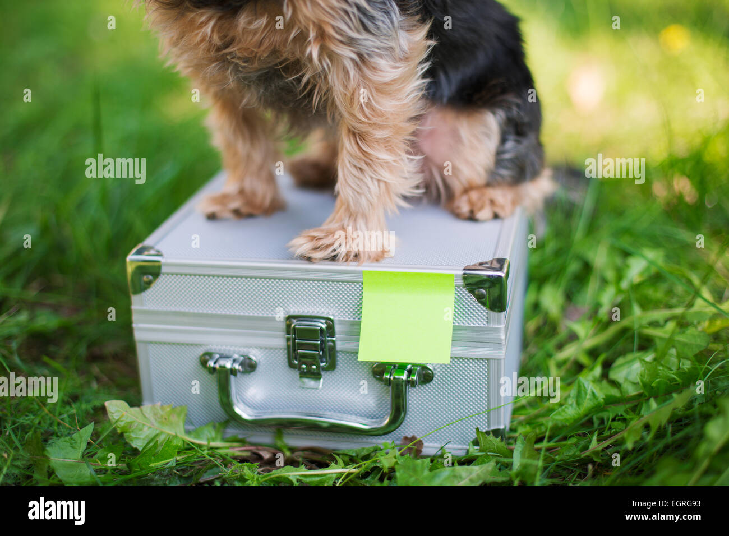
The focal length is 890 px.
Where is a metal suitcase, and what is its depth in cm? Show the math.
Pixel: (319, 317)
Edges: (133, 313), (520, 340)
Size in the image = sqrt((520 - 133)^2 + (340 - 313)^2) = 388 px
Actual size ≈ 33.4 cm
Depth = focal length * actual size / size in the image = 890 * 33.4 / 388 = 76.6 cm
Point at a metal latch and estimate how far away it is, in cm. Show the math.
Pixel: (310, 347)
Edges: (306, 314), (315, 388)
Size in the image = sqrt((315 - 306)^2 + (388 - 314)^2) = 75 px
Actual size ≈ 6.3 cm
Depth = focal length * actual size / size in the image = 890 * 6.3 / 75 = 74.8 cm
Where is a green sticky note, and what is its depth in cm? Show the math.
Pixel: (407, 317)
Edges: (359, 336), (453, 297)
Size in the image = sqrt((453 - 359)^2 + (336 - 297)^2) = 102 px
Actual size ≈ 8.3 cm
Depth = focal length * actual size / size in the image = 890 * 8.3 / 102 = 72.4 cm
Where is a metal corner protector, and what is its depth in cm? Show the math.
Pixel: (488, 283)
Edges: (481, 262), (498, 312)
Size in the image = sqrt((498 - 481)^2 + (312 - 262)^2) = 53 px
Actual size ≈ 4.2 cm
Depth = focal length * actual size / size in the image = 890 * 4.2 / 53 = 70.5 cm
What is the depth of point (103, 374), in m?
0.894
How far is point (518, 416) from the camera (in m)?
0.804
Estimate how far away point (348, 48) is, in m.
0.710
